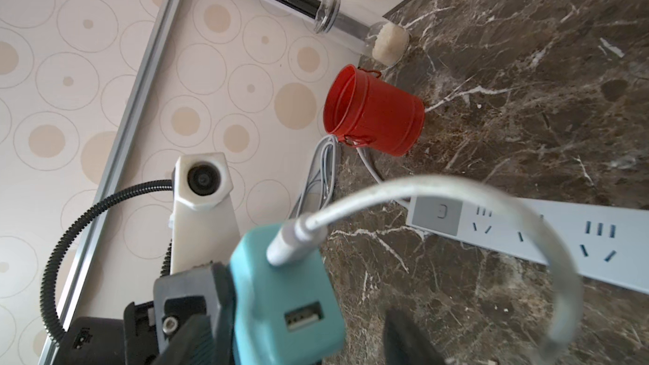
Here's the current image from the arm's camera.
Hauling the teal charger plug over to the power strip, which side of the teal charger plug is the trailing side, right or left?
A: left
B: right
A

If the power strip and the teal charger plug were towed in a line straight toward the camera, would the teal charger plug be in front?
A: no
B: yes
B

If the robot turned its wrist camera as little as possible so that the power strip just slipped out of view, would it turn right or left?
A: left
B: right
A

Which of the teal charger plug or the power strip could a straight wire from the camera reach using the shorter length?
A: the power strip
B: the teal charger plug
B

